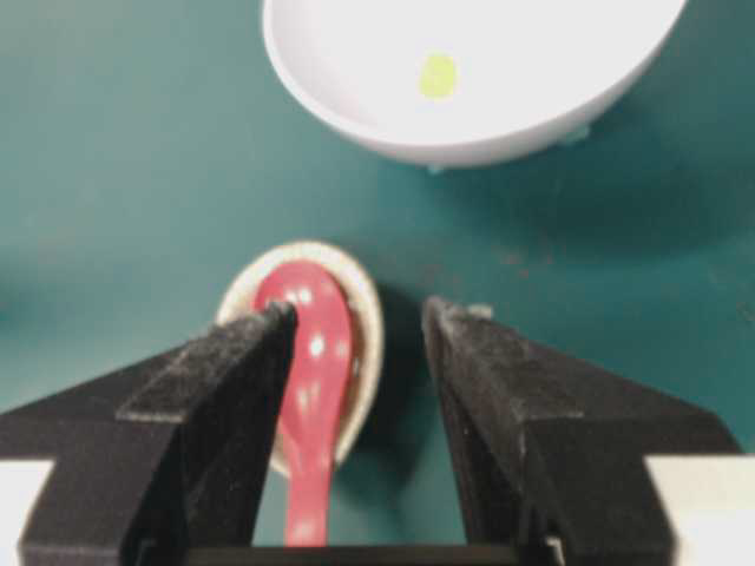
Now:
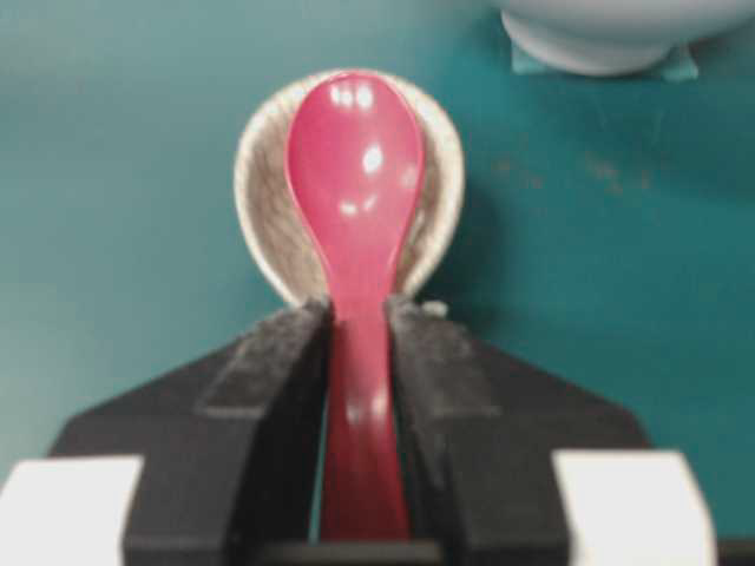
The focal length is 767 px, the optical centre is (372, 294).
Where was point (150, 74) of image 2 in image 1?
[144, 251]
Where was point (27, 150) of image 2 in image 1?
[70, 346]
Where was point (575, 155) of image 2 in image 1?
[487, 247]
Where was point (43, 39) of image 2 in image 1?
[58, 238]
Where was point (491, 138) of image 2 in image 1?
[417, 247]
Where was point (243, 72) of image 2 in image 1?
[213, 230]
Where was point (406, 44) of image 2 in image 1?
[338, 166]
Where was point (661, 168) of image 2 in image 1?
[560, 242]
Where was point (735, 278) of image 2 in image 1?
[626, 340]
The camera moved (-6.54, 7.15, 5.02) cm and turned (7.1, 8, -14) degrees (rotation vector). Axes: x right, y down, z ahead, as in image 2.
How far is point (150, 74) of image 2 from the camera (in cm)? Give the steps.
Match in image 1: (144, 251)
Lens distortion: small
Corrected for the turn = (144, 251) rotated by (-7.1, -8, 14) degrees = (30, 276)
Parallax in y = 276 - 74 = 202 px
Pixels from centre = 276 - 294 = -18 px
Depth = (focal length * move down - pixels from centre * move ahead) / parallax = (767 * 7.15 - (-18) * 5.02) / 202 = (5484.05 - (-90.36)) / 202 = 5574.41 / 202 = 27.6 cm
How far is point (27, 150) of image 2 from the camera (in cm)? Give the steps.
Match in image 1: (70, 346)
Lens distortion: small
Corrected for the turn = (70, 346) rotated by (-7.1, -8, 14) degrees = (-81, 354)
Parallax in y = 354 - 150 = 204 px
Pixels from centre = 354 - 294 = 60 px
Depth = (focal length * move down - pixels from centre * move ahead) / parallax = (767 * 7.15 - 60 * 5.02) / 204 = (5484.05 - 301.2) / 204 = 5182.85 / 204 = 25.4 cm
